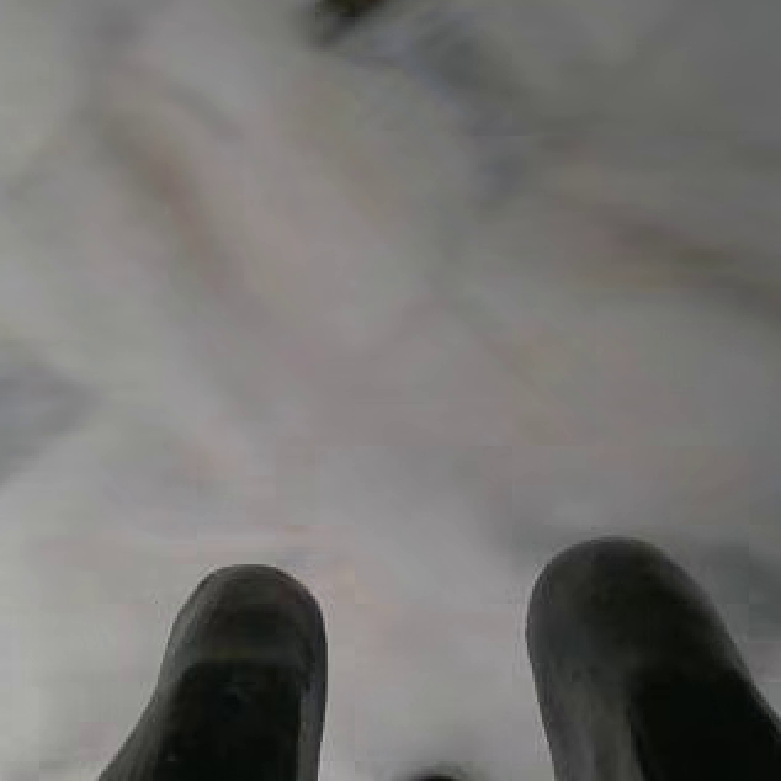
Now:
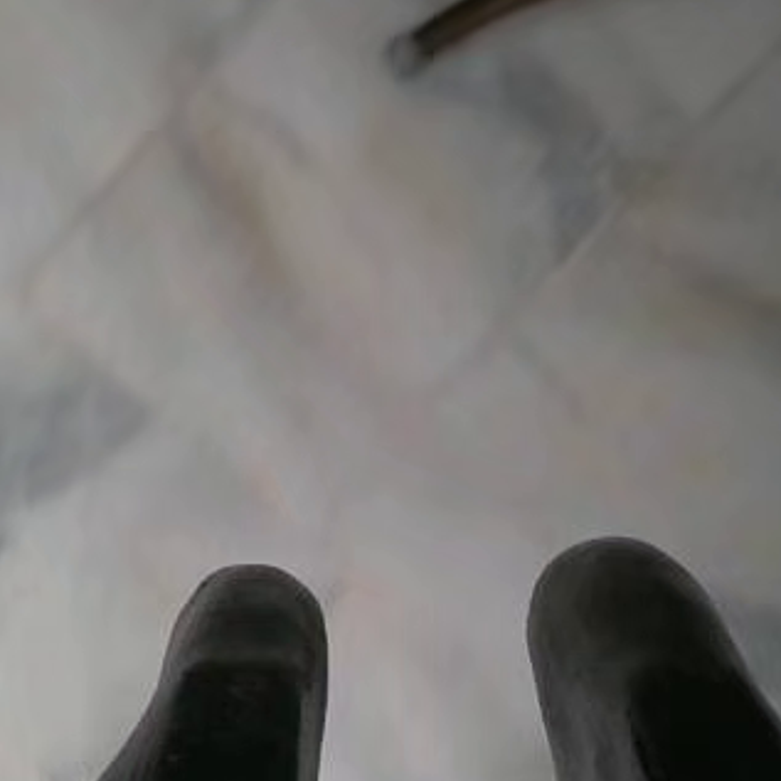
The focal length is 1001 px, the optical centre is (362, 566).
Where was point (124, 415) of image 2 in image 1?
[62, 401]
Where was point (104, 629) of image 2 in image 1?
[56, 621]
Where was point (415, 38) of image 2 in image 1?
[335, 0]
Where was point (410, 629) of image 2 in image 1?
[368, 597]
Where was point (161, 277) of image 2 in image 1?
[90, 260]
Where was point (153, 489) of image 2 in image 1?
[97, 474]
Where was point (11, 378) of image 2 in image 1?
out of view
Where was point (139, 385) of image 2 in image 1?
[75, 370]
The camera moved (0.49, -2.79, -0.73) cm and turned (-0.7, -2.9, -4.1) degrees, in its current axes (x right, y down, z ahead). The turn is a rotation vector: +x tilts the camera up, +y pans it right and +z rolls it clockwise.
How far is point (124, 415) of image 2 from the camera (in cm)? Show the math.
Match in image 1: (62, 401)
Lens distortion: small
With the camera's turn undone = (62, 401) rotated by (0.7, 2.9, 4.1) degrees = (129, 372)
Parallax in y = 372 - 415 = -43 px
Pixels from centre = 372 - 566 = -194 px
Depth = (focal length × move down - pixels from centre × move ahead) / parallax = (1001 × (-2.79) - (-194) × (-0.73)) / (-43) = (-2792.79 - 141.62) / (-43) = -2934.41 / (-43) = 68.2 cm
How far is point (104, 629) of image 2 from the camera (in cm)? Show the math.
Match in image 1: (56, 621)
Lens distortion: small
With the camera's turn undone = (56, 621) rotated by (0.7, 2.9, 4.1) degrees = (108, 588)
Parallax in y = 588 - 629 = -41 px
Pixels from centre = 588 - 566 = 22 px
Depth = (focal length × move down - pixels from centre × move ahead) / parallax = (1001 × (-2.79) - 22 × (-0.73)) / (-41) = (-2792.79 - (-16.06)) / (-41) = -2776.73 / (-41) = 67.7 cm
